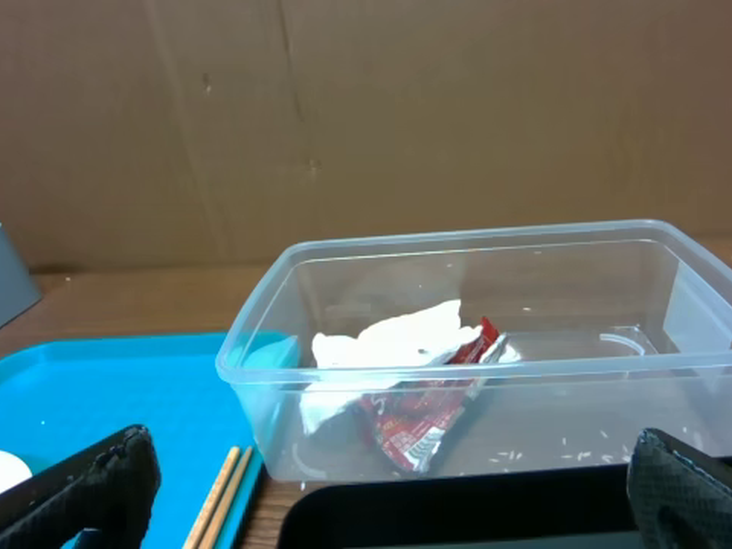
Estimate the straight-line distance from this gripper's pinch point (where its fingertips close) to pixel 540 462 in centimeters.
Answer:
24.6

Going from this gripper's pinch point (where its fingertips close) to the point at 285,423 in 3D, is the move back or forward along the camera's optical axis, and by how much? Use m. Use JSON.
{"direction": "forward", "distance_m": 0.206}

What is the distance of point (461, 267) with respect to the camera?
1.368 ft

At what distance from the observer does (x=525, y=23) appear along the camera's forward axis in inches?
19.51

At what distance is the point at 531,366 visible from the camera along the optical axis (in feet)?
0.838

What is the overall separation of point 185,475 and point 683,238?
0.397 meters

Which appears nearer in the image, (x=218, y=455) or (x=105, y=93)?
(x=218, y=455)

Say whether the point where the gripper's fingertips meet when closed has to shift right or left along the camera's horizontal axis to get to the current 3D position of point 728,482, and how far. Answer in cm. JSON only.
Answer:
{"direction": "right", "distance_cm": 4.7}

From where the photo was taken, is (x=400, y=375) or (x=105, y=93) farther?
(x=105, y=93)

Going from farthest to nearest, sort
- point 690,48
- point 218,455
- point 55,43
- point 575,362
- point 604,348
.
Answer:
point 55,43 → point 690,48 → point 604,348 → point 218,455 → point 575,362

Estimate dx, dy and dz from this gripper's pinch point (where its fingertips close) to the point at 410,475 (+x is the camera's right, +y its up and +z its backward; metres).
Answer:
(0.024, -0.091, -0.215)

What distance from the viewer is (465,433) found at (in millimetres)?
291

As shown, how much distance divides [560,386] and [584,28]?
0.404 metres

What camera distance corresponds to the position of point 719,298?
30.5 centimetres

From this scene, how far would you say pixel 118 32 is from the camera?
559mm

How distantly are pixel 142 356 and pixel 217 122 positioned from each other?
28.1 centimetres

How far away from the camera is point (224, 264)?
681 mm

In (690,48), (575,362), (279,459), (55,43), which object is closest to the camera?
(575,362)

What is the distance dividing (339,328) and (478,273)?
13.6 centimetres

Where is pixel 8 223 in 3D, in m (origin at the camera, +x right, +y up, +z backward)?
(-0.492, 0.070, -0.701)

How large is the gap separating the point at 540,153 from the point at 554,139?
2.1 cm

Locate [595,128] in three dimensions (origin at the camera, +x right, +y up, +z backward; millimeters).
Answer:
(255, 162, -534)

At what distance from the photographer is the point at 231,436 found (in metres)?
0.372

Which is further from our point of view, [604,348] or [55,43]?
[55,43]

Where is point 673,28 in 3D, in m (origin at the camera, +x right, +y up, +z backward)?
(0.310, 0.248, -0.478)

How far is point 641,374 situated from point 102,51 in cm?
62.5

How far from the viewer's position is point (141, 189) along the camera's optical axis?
0.649 m
